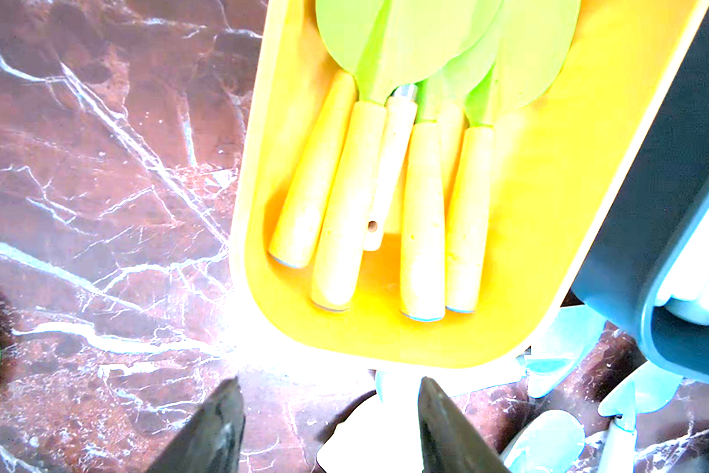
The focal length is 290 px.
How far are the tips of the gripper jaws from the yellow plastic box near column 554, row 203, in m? approx 0.152 meters
